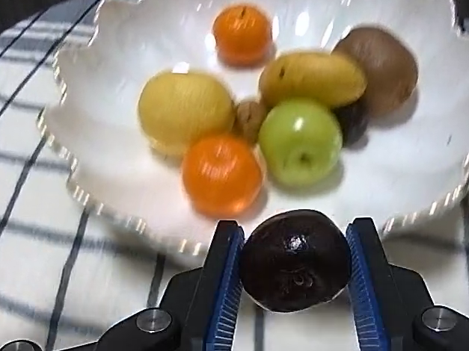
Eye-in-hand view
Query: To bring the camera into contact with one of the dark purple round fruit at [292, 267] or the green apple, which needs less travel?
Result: The dark purple round fruit.
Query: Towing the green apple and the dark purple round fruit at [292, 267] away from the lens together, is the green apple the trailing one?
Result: No.
